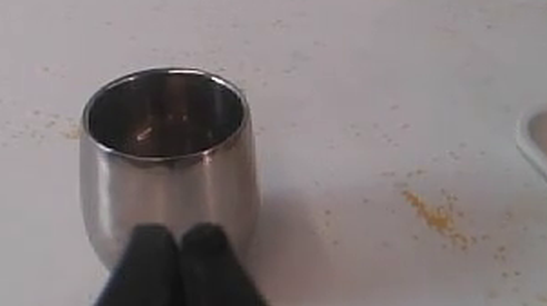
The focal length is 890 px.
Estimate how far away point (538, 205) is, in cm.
40.4
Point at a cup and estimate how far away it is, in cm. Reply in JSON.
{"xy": [165, 133], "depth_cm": 38.6}
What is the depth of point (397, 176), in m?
0.429
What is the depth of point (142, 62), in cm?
54.1
